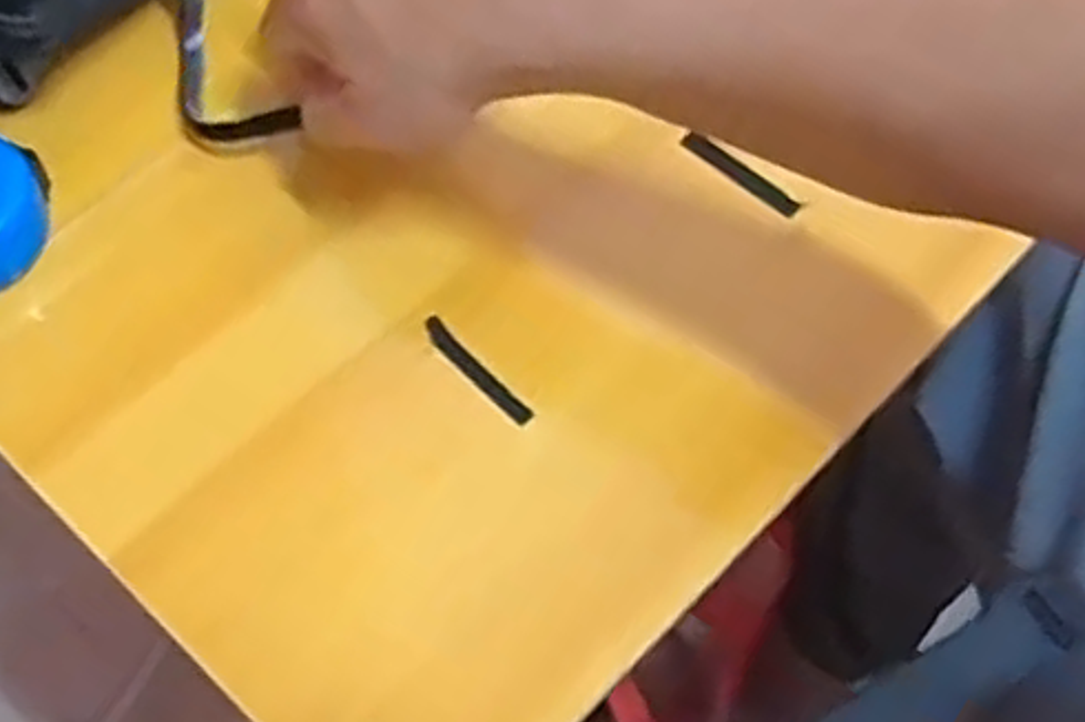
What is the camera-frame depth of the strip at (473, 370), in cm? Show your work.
Edges: (424, 320), (529, 424)
Actual size across the line of sight ≈ 6.1 cm
Apparent size = √((529 − 424)² + (424 − 320)²) = 148 px
Focal length ≈ 1270 px
Distance = focal length × actual size ÷ apparent size = 1270 × 6.1 ÷ 148 = 52.3 cm
